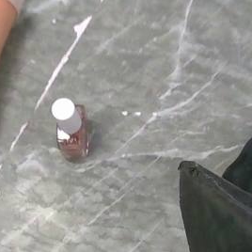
Query: what depth is the bottle at (71, 131) at
No need to be exact.
Result: About 11 inches
Query: What's the depth of point (54, 215) in this frame? No need to be exact.
Result: About 12 inches
Query: How far is point (96, 7) located from the bottle at (71, 131)? No need to be exact.
Result: About 6 inches
Query: In this picture, how far from the camera is point (41, 236)? No need to be exact.
Result: About 12 inches
Query: Not the pixel distance, the real one: how far is point (41, 236) from point (124, 61)? No need to be exact.
Result: About 6 inches
Query: Tell me the distance from the viewpoint to point (124, 61). No need to be exact.
Result: About 14 inches
